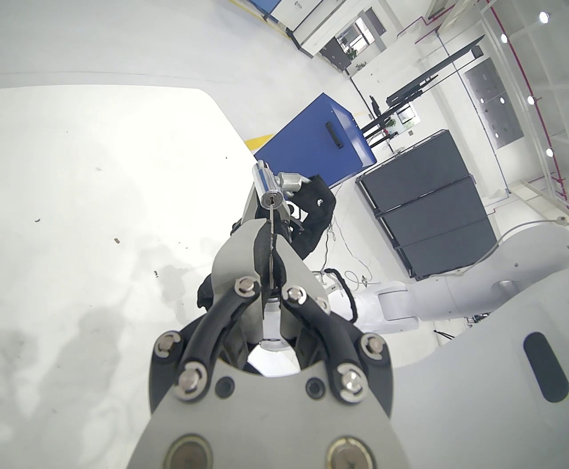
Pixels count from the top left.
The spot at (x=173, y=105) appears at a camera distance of 54.8 cm.
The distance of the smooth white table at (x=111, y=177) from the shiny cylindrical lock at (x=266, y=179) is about 33.9 cm.
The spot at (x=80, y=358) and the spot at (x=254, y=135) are 210.3 cm apart.
